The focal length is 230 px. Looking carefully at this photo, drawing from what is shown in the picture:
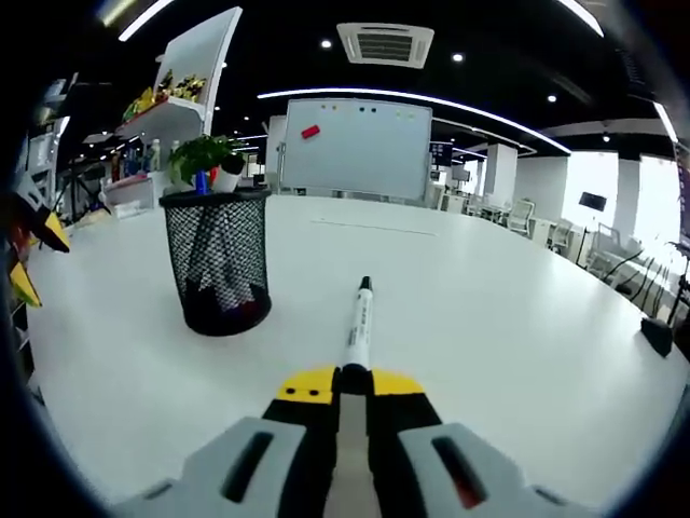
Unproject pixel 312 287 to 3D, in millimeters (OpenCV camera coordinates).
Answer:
(-45, 28, 223)

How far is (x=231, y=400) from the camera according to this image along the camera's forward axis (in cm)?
9.1

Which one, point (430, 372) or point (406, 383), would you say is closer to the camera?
point (406, 383)

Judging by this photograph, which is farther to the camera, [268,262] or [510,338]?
[268,262]

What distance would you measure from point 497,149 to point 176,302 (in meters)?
7.004

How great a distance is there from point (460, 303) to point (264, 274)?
0.188 metres

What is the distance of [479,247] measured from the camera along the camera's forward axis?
0.437m

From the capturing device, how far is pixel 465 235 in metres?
0.535

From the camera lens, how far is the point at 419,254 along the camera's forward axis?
0.354 metres

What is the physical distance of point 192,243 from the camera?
0.360ft

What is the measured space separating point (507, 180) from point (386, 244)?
21.801 feet

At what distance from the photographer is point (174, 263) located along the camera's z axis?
0.116 metres

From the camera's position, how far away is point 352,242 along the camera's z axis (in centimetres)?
38.1

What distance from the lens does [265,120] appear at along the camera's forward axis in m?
4.395

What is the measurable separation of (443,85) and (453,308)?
4077 millimetres

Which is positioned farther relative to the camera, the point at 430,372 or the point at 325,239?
the point at 325,239

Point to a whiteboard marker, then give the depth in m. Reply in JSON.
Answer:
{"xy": [357, 330], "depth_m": 0.145}

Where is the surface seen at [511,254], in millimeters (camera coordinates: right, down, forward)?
(344, -12, 421)
